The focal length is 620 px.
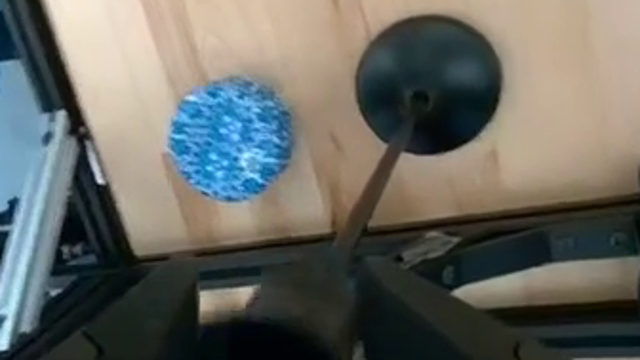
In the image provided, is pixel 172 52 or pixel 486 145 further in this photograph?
pixel 172 52

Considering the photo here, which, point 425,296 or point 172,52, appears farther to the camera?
point 172,52

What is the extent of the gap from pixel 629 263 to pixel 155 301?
27.7 cm

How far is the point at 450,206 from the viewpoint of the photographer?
12.93 inches

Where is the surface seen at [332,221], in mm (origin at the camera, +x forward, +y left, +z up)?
(349, -5, -23)

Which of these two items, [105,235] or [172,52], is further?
[105,235]

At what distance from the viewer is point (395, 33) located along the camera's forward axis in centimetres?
30.2

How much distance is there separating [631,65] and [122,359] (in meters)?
0.277

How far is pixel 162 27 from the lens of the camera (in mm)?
337

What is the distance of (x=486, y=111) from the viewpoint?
0.989 feet

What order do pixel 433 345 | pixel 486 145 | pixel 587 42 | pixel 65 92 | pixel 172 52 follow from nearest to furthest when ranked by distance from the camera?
pixel 433 345
pixel 587 42
pixel 486 145
pixel 172 52
pixel 65 92

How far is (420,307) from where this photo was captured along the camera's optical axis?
0.085 metres

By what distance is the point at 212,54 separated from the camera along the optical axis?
33.5 centimetres

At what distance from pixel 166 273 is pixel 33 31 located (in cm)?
32.0

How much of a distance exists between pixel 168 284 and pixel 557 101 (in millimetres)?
251

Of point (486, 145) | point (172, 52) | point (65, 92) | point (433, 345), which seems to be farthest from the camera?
point (65, 92)

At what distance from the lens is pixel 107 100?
363 millimetres

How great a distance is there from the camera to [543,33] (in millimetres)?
291

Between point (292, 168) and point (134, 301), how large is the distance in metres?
0.264

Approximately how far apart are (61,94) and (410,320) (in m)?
0.342

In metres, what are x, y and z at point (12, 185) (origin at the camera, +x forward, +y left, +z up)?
(1.336, 0.705, -0.013)

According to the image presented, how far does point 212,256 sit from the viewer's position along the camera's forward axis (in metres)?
0.374

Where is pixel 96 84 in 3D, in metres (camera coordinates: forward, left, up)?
(0.362, 0.136, 0.058)
